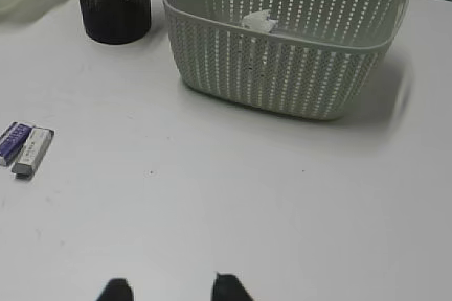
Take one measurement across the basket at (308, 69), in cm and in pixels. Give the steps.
Real span ≈ 18.7 cm
Edge pixels: (172, 49), (387, 49)
Span in the image = 387 - 172 = 215 px
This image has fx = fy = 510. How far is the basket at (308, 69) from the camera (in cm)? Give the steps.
Distance = focal length · real span / span in the image = 510 · 18.7 / 215 = 44.4 cm
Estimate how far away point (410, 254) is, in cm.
38.9
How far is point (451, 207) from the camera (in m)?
0.416
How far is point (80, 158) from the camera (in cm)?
46.0
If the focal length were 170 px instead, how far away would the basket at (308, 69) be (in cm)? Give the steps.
Distance = focal length · real span / span in the image = 170 · 18.7 / 215 = 14.8 cm
